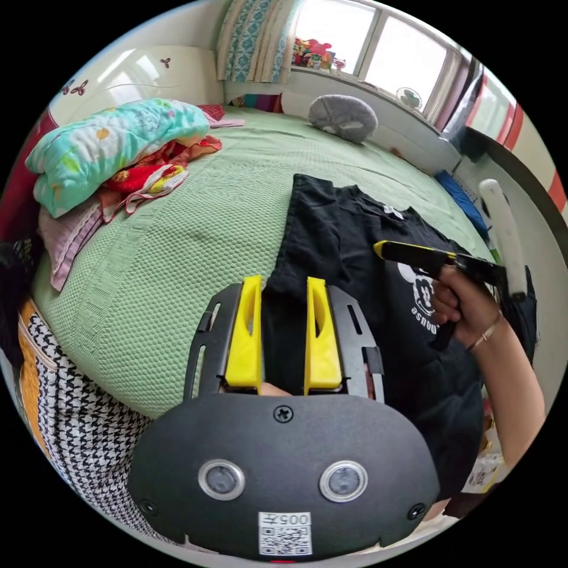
Identify whichever of point <197, 173> and point <237, 236> lies farther from the camera.
Options: point <237, 236> | point <197, 173>
point <197, 173>
Is the distance from the camera to point <186, 236> greater than the distance to point <165, 167>?
Options: No | Yes
No
What's farther from the viewpoint: point <207, 176> or point <158, 402>?
Options: point <158, 402> | point <207, 176>
point <207, 176>
How far is point <431, 331> located from point <207, 176>?
Options: 0.80 m | 0.56 m | 1.16 m
0.56 m
Checking: how far is point <165, 167> from point <186, 236>?
Options: 0.24 m | 0.14 m
0.24 m
What's the distance from my viewpoint to point <431, 331>?
Options: 0.22 m | 0.03 m | 0.12 m | 0.06 m
0.22 m
What is the distance between point <158, 402> and point <237, 236>, measured point to point?
Options: 0.49 m | 0.26 m | 0.96 m | 0.13 m
0.26 m
